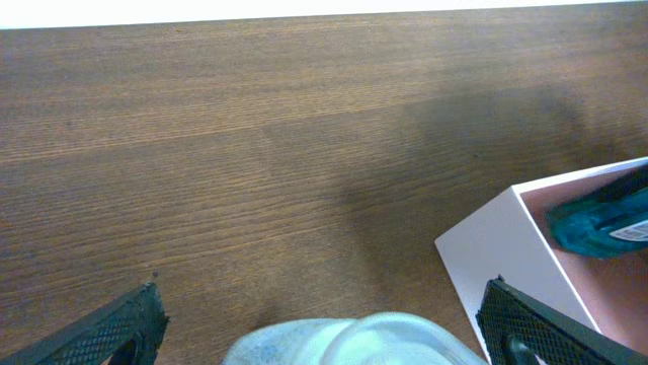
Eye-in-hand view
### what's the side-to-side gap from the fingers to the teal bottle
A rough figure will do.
213 millimetres right

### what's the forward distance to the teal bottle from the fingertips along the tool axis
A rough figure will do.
142 millimetres

